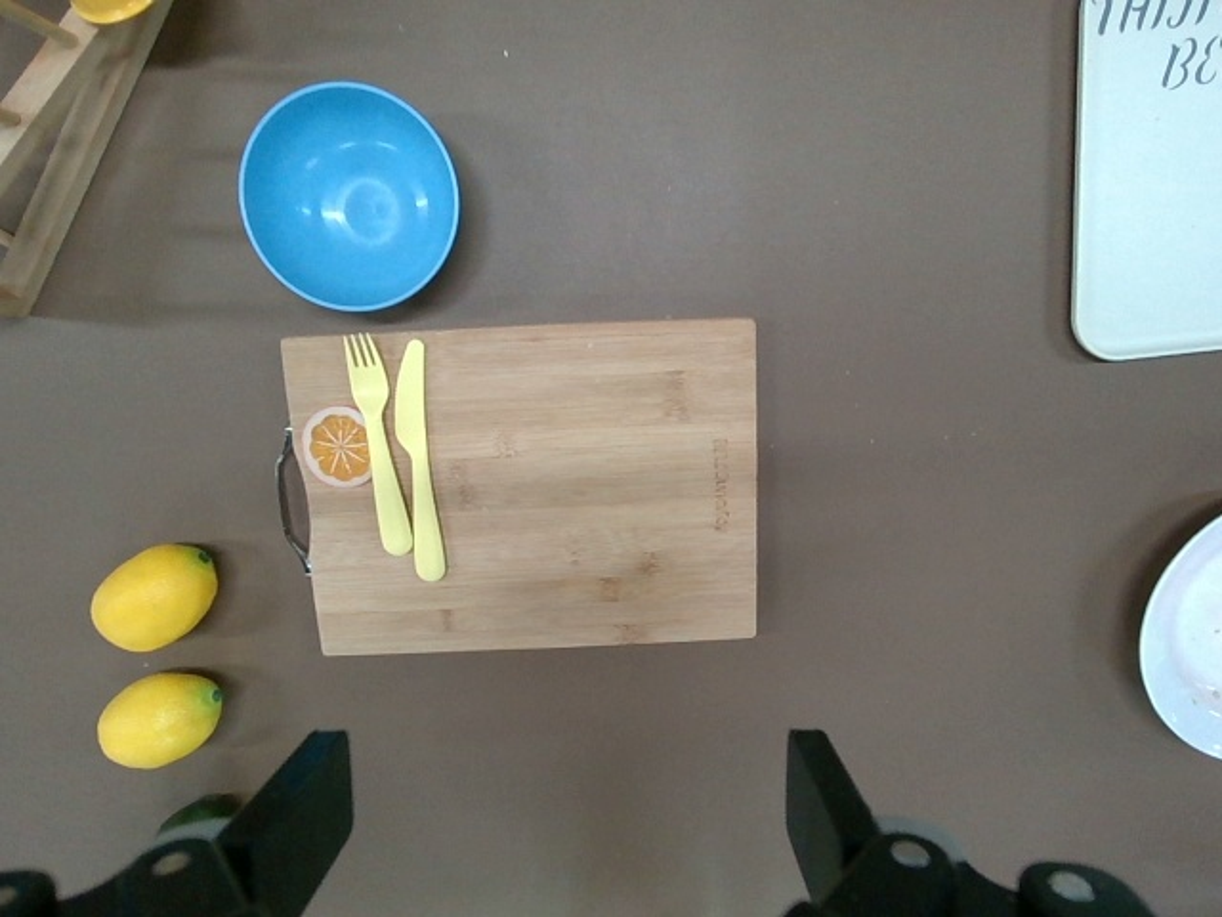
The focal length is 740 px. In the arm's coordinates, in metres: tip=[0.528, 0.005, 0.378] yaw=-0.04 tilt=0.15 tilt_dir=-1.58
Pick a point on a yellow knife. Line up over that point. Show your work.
Yellow knife: at (409, 390)
Spot straight below the gripper: (599, 432)
Error right in the image ~ -0.131 m
Error up in the image ~ 0.033 m
Image right, in the arm's axes = (cos(yaw), sin(yaw)) = (cos(-0.04), sin(-0.04)) = (0.999, -0.040)
Image up, in the arm's axes = (-sin(yaw), cos(yaw)) = (0.040, 0.999)
Move = error right * image right + error up * image up = -0.131 * (0.999, -0.040) + 0.033 * (0.040, 0.999) = (-0.130, 0.038) m
New position = tip + move = (0.528, 0.005) + (-0.130, 0.038) = (0.398, 0.043) m
Length of the move = sqrt((-0.130)**2 + 0.038**2) = 0.135 m
Lined up before moving (within 0.02 m)? 0.135 >= 0.02, so no
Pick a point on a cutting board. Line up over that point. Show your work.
Cutting board: at (592, 447)
Spot straight below the gripper: (599, 432)
Error right in the image ~ -0.006 m
Error up in the image ~ -0.011 m
Image right, in the arm's axes = (cos(yaw), sin(yaw)) = (cos(-0.04), sin(-0.04)) = (0.999, -0.040)
Image up, in the arm's axes = (-sin(yaw), cos(yaw)) = (0.040, 0.999)
Move = error right * image right + error up * image up = -0.006 * (0.999, -0.040) + (-0.011) * (0.040, 0.999) = (-0.006, -0.011) m
New position = tip + move = (0.528, 0.005) + (-0.006, -0.011) = (0.522, -0.006) m
Length of the move = sqrt((-0.006)**2 + (-0.011)**2) = 0.013 m
Lined up before moving (within 0.02 m)? 0.013 < 0.02, so yes
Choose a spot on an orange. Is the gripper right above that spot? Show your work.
Orange: at (333, 438)
Spot straight below the gripper: (599, 432)
Error right in the image ~ -0.187 m
Error up in the image ~ 0.001 m
Image right, in the arm's axes = (cos(yaw), sin(yaw)) = (cos(-0.04), sin(-0.04)) = (0.999, -0.040)
Image up, in the arm's axes = (-sin(yaw), cos(yaw)) = (0.040, 0.999)
Move = error right * image right + error up * image up = -0.187 * (0.999, -0.040) + 0.001 * (0.040, 0.999) = (-0.187, 0.008) m
New position = tip + move = (0.528, 0.005) + (-0.187, 0.008) = (0.341, 0.013) m
Length of the move = sqrt((-0.187)**2 + 0.008**2) = 0.187 m
Lined up (within 0.02 m)? 0.187 >= 0.02, so no
